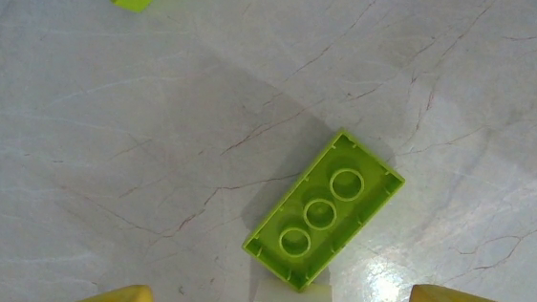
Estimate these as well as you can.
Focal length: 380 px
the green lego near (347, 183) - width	31 mm.
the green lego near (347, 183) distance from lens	147 mm.
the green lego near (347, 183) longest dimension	63 mm.
